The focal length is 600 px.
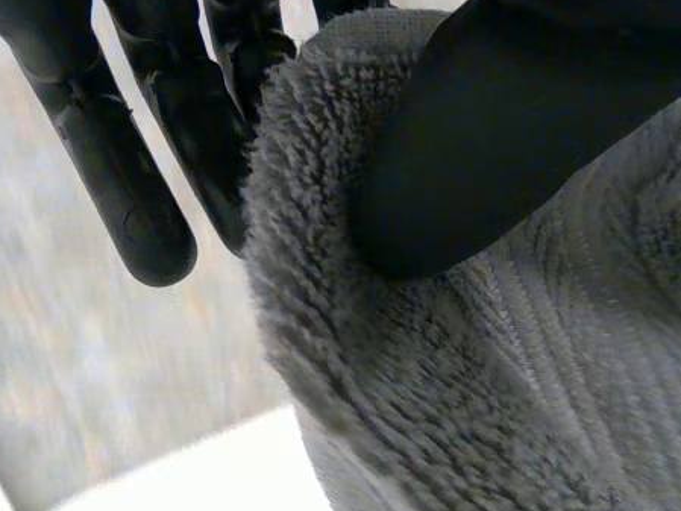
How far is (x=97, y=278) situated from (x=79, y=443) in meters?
0.186

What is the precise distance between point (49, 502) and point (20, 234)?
0.297m

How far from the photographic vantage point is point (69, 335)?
2.052 ft

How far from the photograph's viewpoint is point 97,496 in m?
0.640

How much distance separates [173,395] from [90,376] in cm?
9.1

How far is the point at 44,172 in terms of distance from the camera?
59.9 centimetres

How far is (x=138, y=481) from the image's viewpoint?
0.643 m

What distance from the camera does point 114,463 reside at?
654 mm

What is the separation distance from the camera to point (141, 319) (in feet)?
2.106

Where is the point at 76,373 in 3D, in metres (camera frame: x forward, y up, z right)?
(0.632, -0.128, -0.285)

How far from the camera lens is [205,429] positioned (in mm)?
674

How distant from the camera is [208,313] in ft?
2.161

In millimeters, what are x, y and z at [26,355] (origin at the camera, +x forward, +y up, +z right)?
(617, -106, -331)

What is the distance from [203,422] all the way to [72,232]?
0.254m

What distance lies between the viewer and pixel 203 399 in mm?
669

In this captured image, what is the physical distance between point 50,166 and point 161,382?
10.17 inches

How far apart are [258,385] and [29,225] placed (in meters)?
0.300

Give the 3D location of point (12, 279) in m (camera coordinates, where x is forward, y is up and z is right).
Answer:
(0.605, -0.025, -0.338)
